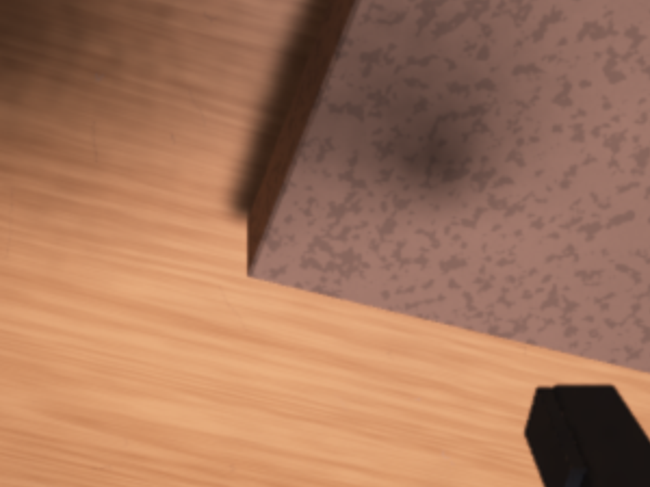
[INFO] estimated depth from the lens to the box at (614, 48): 0.151 metres
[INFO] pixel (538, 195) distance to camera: 0.168 metres
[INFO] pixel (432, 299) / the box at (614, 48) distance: 0.062 metres
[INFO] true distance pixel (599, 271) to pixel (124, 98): 0.107 metres
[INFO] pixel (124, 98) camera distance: 0.171 metres
